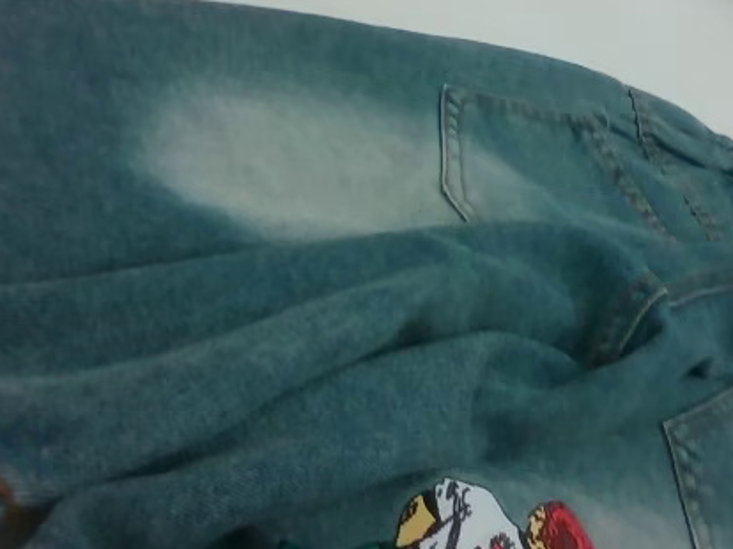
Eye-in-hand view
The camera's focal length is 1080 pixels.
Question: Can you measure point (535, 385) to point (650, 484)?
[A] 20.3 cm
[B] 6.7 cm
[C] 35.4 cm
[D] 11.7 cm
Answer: B

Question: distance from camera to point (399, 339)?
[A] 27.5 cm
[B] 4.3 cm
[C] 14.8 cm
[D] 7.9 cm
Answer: A

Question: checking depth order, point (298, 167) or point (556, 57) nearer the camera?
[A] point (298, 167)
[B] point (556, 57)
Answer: A

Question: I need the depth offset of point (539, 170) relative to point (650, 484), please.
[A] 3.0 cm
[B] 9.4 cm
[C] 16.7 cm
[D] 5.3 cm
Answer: B

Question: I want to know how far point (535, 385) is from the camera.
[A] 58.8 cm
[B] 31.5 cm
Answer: B

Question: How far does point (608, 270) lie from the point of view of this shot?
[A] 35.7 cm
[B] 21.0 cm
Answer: A

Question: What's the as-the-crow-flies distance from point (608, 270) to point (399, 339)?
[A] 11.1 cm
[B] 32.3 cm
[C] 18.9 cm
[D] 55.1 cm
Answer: A

